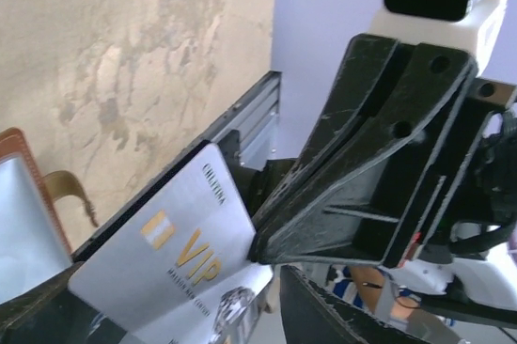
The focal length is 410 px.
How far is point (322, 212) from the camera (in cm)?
16.5
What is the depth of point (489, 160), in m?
0.23
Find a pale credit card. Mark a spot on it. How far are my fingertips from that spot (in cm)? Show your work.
Where the fingertips would meet: at (186, 272), depth ≈ 14.8 cm
Pale credit card: at (170, 279), depth ≈ 12.7 cm
Ahead = object depth - fingertip depth = 12.7 - 14.8 = -2.1 cm
Right of the fingertips ≈ -0.4 cm
Down from the fingertips ≈ -0.1 cm
Total distance = sqrt(ahead^2 + right^2 + down^2) = sqrt((-2.1)^2 + (-0.4)^2 + (-0.1)^2) = 2.1 cm
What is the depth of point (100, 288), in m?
0.11
